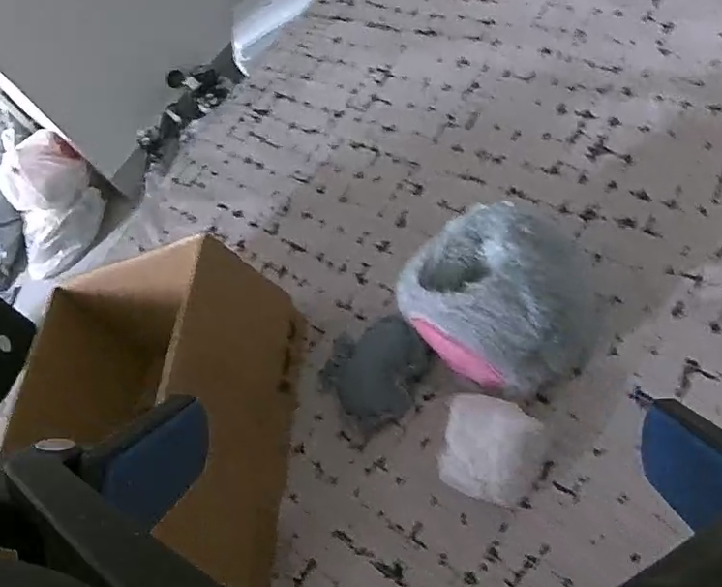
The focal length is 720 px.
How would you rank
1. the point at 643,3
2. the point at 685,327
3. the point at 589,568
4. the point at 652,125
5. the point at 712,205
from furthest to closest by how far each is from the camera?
the point at 643,3 → the point at 652,125 → the point at 712,205 → the point at 685,327 → the point at 589,568

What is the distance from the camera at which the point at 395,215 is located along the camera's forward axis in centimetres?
45.5

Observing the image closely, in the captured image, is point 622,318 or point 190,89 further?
point 190,89

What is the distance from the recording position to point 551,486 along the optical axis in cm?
30.4

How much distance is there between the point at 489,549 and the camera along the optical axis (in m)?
0.304

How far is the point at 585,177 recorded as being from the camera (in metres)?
0.391

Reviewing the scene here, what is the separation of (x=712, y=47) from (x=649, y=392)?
0.228 m

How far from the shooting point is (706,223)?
1.076ft

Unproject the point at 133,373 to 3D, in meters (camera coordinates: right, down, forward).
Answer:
(-0.163, 0.059, 0.500)

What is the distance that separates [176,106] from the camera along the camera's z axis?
1.482 meters

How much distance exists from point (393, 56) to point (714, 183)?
0.281 m

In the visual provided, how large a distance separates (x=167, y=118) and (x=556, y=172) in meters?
1.201

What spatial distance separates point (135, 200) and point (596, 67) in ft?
4.212

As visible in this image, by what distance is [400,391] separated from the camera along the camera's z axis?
14.71 inches

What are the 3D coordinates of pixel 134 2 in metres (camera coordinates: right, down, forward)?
(-0.488, -0.598, 1.381)

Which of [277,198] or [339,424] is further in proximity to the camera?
[277,198]

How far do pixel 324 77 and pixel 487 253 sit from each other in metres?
0.306

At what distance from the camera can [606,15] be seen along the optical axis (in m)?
0.434

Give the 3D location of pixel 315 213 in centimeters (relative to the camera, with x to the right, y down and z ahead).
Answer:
(-3.1, -5.5, 49.6)

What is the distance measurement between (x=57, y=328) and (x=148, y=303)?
0.069 meters

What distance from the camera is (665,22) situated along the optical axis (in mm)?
407

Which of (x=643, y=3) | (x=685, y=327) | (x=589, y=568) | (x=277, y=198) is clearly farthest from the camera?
(x=277, y=198)

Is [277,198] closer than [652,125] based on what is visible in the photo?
No
